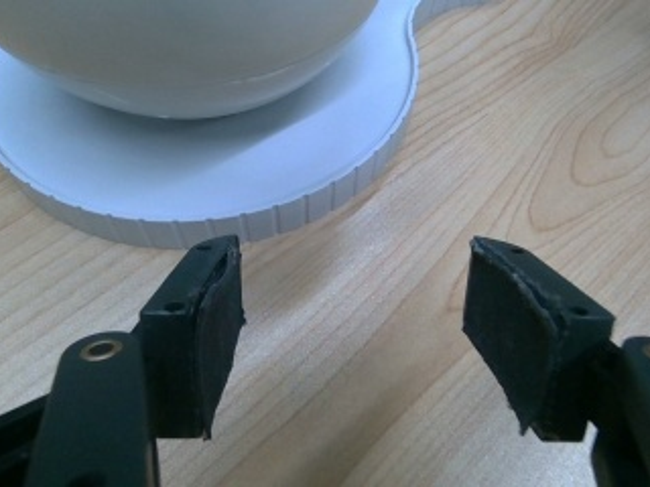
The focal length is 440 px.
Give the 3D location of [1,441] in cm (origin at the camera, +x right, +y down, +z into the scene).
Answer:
(-4.6, 2.8, 6.0)

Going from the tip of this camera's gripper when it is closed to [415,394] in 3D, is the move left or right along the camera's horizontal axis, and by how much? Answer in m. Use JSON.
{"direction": "right", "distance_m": 0.019}

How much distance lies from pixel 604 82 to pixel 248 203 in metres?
0.168

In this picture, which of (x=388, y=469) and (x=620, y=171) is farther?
(x=620, y=171)

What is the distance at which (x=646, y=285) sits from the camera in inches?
5.70

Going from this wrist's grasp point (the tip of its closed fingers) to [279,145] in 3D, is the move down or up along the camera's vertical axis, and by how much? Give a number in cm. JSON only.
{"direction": "up", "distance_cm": 4.1}

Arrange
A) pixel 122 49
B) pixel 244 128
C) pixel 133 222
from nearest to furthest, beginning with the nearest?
pixel 122 49 < pixel 133 222 < pixel 244 128

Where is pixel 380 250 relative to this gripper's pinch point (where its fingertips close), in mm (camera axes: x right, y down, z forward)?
(12, -5, 32)

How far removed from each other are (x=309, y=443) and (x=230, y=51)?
0.103 m

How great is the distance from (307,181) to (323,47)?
41mm

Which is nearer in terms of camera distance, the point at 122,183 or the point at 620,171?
the point at 122,183

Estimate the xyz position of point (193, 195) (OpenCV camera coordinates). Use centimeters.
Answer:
(-4.2, -1.5, 13.8)

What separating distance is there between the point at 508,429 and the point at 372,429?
3.7cm

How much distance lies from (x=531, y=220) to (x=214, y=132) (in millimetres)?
114

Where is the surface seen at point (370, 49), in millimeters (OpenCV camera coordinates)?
(18, -79, 179)

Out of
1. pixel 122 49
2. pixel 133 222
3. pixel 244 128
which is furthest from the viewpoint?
pixel 244 128

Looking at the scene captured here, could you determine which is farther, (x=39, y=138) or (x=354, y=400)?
(x=39, y=138)

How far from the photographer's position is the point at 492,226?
15.3 cm

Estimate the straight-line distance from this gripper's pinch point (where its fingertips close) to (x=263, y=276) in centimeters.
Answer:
3.6

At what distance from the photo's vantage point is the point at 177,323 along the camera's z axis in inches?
2.68

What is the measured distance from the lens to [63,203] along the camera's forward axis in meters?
0.133

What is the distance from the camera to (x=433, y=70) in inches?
7.65

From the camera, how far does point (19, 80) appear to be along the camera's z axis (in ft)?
0.523

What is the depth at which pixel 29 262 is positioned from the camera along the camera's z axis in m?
0.136

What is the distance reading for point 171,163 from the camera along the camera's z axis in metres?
0.144

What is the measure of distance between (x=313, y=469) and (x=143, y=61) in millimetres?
112

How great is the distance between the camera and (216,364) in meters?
0.079
